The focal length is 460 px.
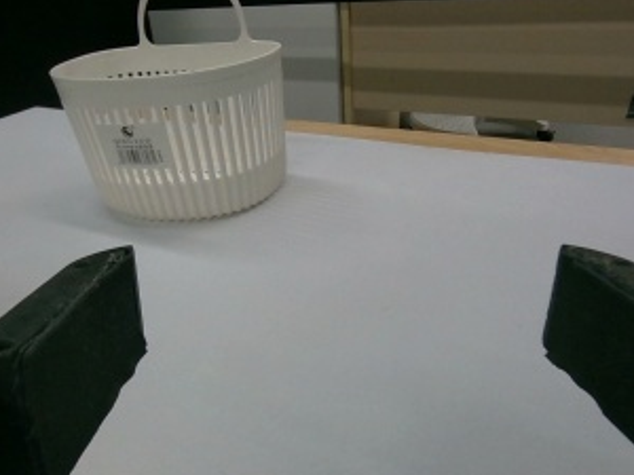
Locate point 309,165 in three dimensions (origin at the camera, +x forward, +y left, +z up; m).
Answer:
(0.391, 0.007, 0.061)

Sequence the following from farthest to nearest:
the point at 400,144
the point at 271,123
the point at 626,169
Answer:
the point at 400,144 > the point at 626,169 > the point at 271,123

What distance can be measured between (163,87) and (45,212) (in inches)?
6.37

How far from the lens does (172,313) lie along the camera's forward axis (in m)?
0.235

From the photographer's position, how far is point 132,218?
0.328 metres

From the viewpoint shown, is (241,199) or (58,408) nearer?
(58,408)

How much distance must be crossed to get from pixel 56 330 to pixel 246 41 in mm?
318

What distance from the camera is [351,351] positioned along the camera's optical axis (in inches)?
8.12

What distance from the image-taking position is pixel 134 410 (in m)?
0.184

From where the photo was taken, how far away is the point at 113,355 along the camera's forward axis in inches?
3.20

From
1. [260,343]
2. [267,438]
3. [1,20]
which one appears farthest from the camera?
[1,20]

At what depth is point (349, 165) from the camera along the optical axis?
385 mm

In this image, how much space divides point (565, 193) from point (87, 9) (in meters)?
1.510

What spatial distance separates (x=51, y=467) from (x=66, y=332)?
1.9 cm

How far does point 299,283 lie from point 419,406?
0.316 feet

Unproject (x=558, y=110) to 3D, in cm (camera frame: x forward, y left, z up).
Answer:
(129.3, -67.3, 35.4)

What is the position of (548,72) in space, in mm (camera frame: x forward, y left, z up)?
(1253, -625, 446)

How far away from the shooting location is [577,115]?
1280 mm

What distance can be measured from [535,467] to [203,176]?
237 millimetres

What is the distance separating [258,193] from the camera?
0.326m

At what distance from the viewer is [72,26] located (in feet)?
4.524

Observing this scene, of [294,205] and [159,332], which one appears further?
[294,205]

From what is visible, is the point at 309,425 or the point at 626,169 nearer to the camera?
the point at 309,425
